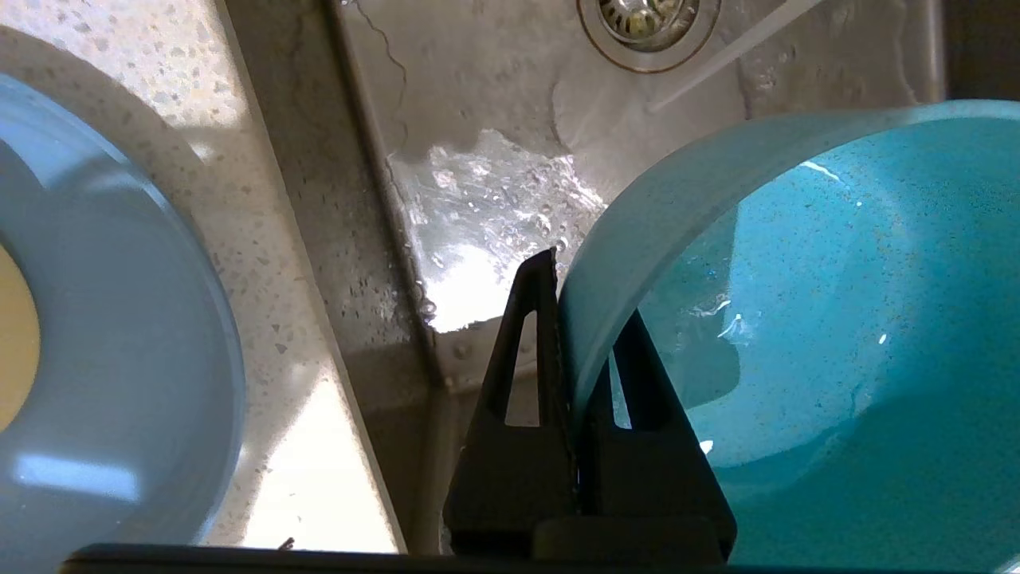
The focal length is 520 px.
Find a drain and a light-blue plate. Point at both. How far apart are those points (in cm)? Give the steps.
Drain: pixel (646, 33), depth ≈ 40.2 cm
Light-blue plate: pixel (122, 437), depth ≈ 17.7 cm
Difference across the image ≈ 34.9 cm
Depth difference = 40.2 - 17.7 = 22.5 cm
Straight-line distance = √(difference across the image² + depth difference²) = √(34.9² + 22.5²) = 41.5 cm
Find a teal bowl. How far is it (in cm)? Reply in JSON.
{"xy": [806, 248], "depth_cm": 13.4}
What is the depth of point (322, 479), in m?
0.21
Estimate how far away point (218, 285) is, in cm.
16.1
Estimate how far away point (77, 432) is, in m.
0.17
